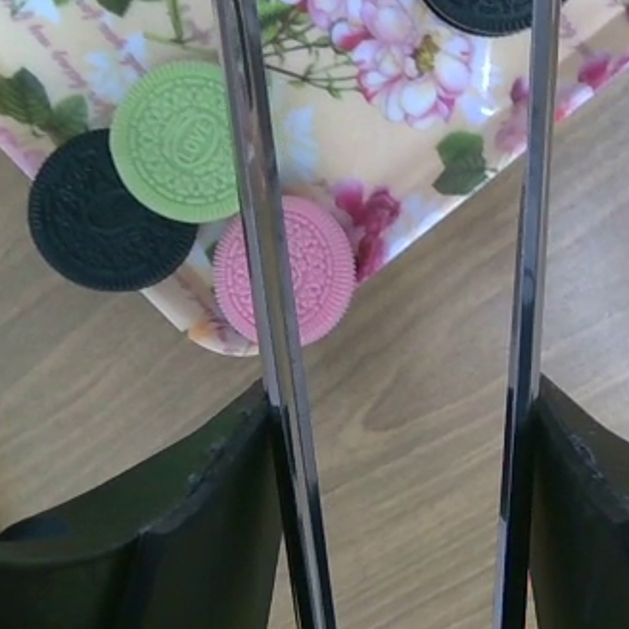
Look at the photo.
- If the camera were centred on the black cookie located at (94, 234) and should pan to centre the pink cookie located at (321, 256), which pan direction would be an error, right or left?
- Left.
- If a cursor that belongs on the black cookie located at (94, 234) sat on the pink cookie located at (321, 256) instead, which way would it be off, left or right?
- Right.
